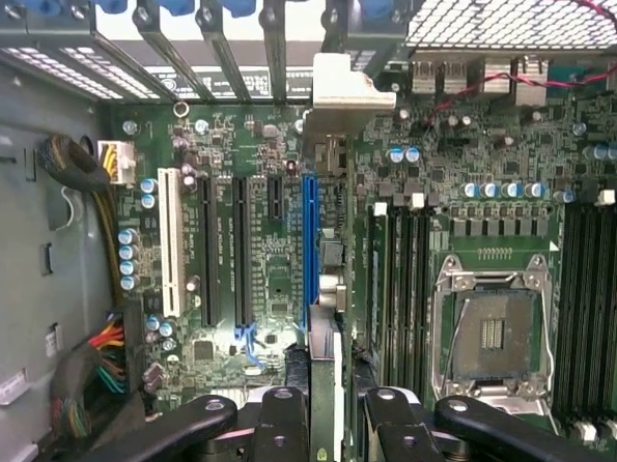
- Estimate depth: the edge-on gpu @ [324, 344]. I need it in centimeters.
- 13.4 centimeters
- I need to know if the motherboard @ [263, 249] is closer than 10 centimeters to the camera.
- no
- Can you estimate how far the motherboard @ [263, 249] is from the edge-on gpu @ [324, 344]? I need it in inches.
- 4.8 inches
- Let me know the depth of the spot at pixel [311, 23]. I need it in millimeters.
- 134 millimeters
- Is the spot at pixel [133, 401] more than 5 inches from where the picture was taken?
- yes
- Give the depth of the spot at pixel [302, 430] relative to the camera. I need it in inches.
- 3.4 inches
